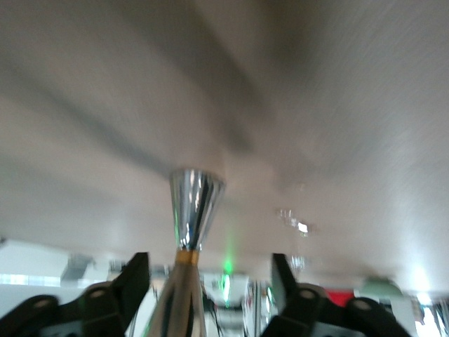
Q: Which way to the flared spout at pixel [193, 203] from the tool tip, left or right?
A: left
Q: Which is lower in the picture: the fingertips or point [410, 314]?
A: point [410, 314]
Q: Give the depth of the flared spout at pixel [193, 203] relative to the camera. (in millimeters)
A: 178mm
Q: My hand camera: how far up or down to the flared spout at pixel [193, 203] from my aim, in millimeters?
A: up: 40mm
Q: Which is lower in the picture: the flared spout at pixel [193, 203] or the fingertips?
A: the fingertips
